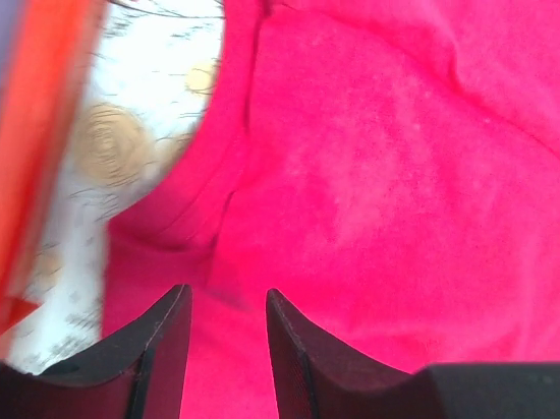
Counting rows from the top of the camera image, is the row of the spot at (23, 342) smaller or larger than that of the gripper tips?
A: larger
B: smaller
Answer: A
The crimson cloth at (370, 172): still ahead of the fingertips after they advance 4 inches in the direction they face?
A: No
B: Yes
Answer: A
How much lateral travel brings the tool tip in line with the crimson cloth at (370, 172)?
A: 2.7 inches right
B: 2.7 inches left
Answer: A
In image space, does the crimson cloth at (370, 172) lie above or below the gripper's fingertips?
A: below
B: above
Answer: B
